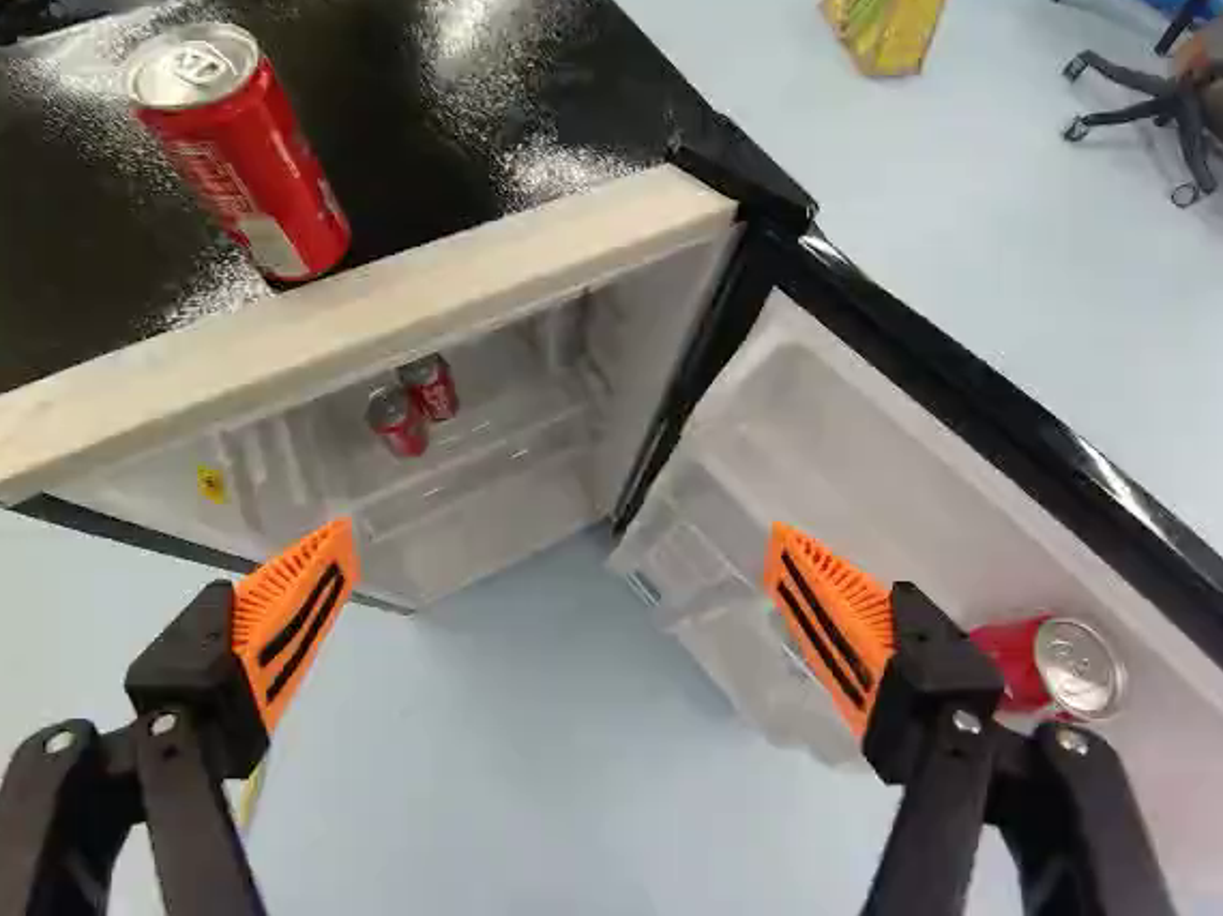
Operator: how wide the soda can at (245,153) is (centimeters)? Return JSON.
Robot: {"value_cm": 5.7}
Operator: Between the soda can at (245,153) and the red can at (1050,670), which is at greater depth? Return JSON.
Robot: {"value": "red can"}
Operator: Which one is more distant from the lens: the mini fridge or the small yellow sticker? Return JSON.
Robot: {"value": "small yellow sticker"}
